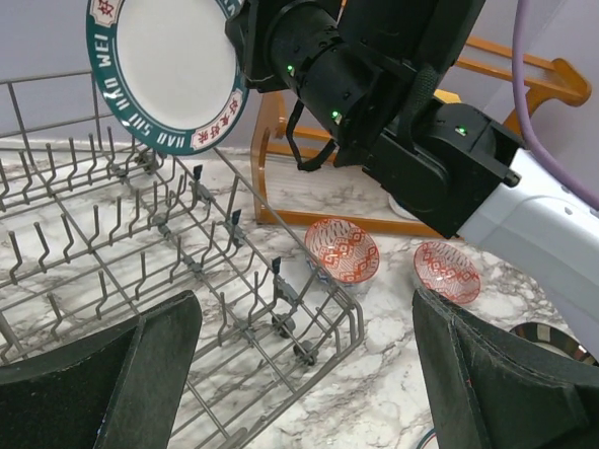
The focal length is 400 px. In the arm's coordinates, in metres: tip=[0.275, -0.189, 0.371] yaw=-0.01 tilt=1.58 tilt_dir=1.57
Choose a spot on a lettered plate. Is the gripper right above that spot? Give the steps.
Lettered plate: pixel (162, 55)
Going straight down, the gripper lands at: (228, 443)
Error right in the image ≈ -0.139 m
Error up in the image ≈ 0.353 m
Image right, in the arm's axes = (cos(yaw), sin(yaw)) = (cos(-0.01), sin(-0.01)) = (1.000, -0.010)
Image up, in the arm's axes = (-sin(yaw), cos(yaw)) = (0.010, 1.000)
Move = error right × image right + error up × image up = -0.139 × (1.000, -0.010) + 0.353 × (0.010, 1.000) = (-0.135, 0.354) m
Target = tip + move = (0.275, -0.189) + (-0.135, 0.354) = (0.140, 0.165) m
Length of the move = √((-0.135)² + 0.354²) = 0.379 m
Lined up (within 0.02 m)? 0.379 ≥ 0.02, so no
